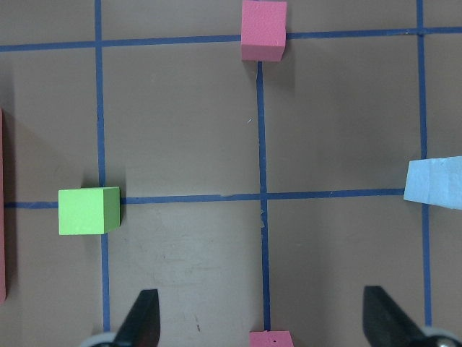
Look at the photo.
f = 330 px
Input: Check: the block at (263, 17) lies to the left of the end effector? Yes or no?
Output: No.
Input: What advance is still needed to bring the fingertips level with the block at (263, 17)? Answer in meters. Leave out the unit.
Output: 0.312
